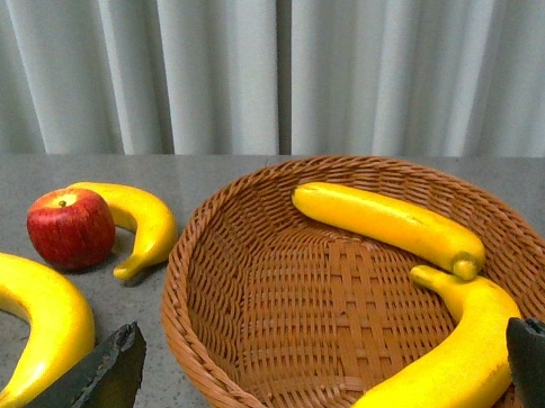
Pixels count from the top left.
Along the viewing direction, how far away is the spot at pixel x=429, y=400, in millimetres?
Depth: 210 mm.

What depth does the camera see the spot at pixel x=257, y=316 at, in millimetres?
It's about 326 mm away.

Between the spot at pixel x=35, y=81 and the spot at pixel x=429, y=400, how far is it, in millimetres?
They're about 638 mm apart.

the depth at the spot at pixel x=250, y=221, in millimetres?
410 mm.

the depth at the spot at pixel x=268, y=37, in millimetres?
Roughly 603 mm.

